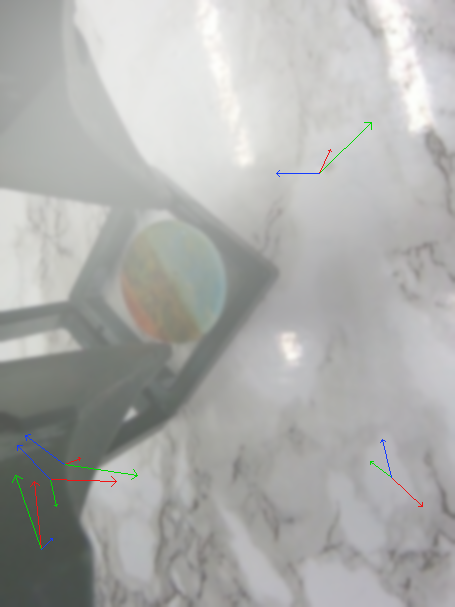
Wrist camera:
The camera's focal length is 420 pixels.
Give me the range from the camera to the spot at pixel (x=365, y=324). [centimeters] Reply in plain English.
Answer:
13.2 centimetres from the camera.
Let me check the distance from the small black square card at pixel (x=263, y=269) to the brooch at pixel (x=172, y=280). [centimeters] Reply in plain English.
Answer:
Estimated: 3.0 centimetres.
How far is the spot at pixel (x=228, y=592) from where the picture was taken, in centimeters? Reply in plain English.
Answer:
17.2 centimetres from the camera.
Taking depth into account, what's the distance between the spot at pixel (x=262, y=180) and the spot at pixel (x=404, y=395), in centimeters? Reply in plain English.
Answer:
Close to 8.3 centimetres.
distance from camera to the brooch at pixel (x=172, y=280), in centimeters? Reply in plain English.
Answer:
I'd say 14.0 centimetres.
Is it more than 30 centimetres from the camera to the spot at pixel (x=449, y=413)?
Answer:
No
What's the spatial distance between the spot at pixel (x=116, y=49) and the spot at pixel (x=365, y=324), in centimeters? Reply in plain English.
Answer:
Roughly 14.4 centimetres.
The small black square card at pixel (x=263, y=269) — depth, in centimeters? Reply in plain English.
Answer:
It's 14.0 centimetres away.
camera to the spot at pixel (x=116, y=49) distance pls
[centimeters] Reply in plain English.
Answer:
The camera is 16.5 centimetres from the spot at pixel (x=116, y=49).
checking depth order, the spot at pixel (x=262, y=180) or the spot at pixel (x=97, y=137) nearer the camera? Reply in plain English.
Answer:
The spot at pixel (x=97, y=137) is closer.
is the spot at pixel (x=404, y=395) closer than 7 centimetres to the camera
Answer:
No
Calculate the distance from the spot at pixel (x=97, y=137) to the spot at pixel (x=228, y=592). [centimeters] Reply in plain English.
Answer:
I'd say 17.8 centimetres.
